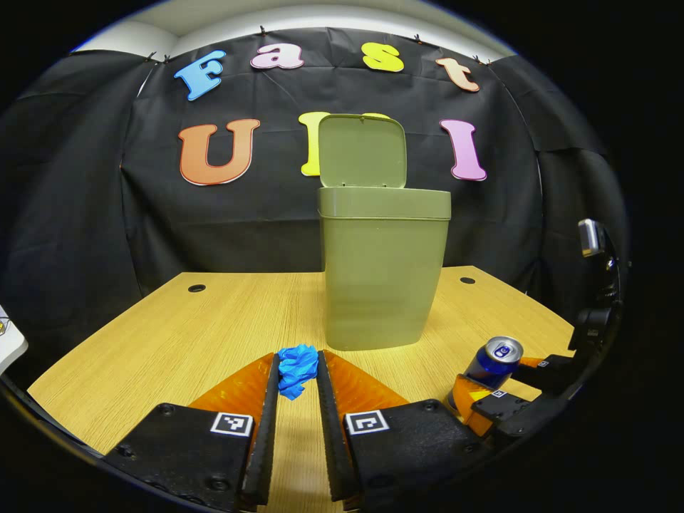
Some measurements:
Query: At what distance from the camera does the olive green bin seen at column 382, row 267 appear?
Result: The olive green bin seen at column 382, row 267 appears at a camera distance of 29.6 centimetres.
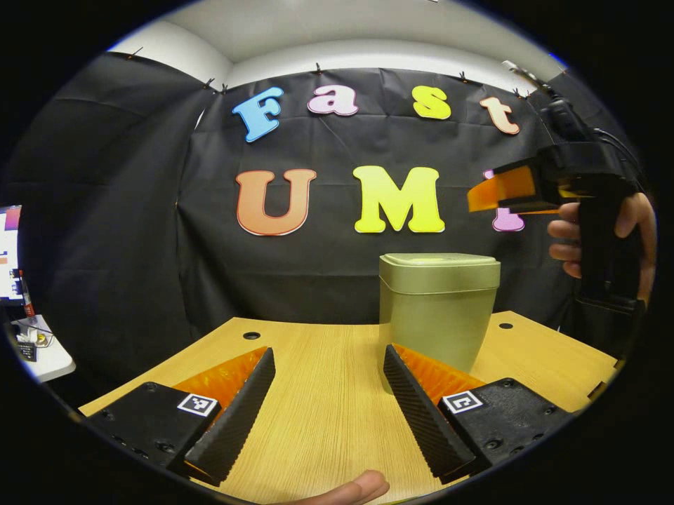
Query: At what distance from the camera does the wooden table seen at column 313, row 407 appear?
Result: The wooden table seen at column 313, row 407 appears at a camera distance of 28.6 centimetres.
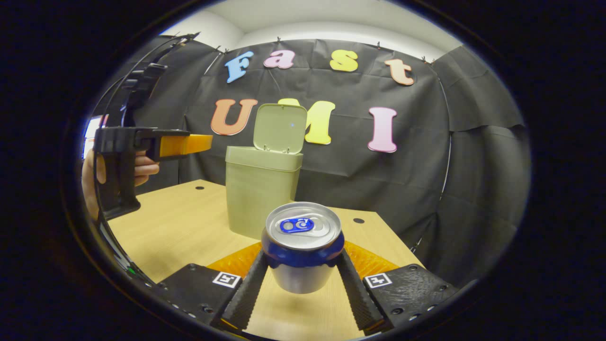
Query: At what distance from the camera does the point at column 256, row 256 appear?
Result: The point at column 256, row 256 appears at a camera distance of 9.9 centimetres.
